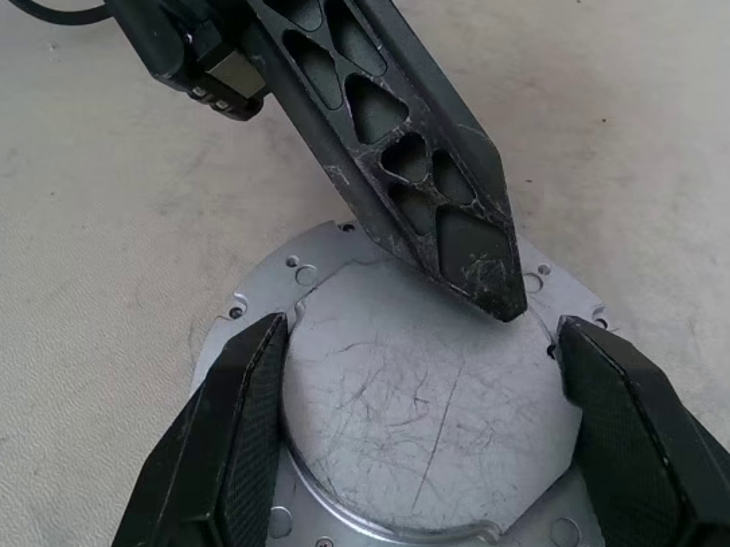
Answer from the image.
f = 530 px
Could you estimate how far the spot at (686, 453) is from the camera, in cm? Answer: 6.9 cm
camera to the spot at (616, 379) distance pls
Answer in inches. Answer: 3.2 in
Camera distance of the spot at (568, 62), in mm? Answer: 202 mm
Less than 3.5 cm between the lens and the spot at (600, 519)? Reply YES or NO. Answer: NO
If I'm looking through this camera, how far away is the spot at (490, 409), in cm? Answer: 9.5 cm
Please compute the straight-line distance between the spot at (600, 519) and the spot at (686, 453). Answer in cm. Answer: 2.3 cm
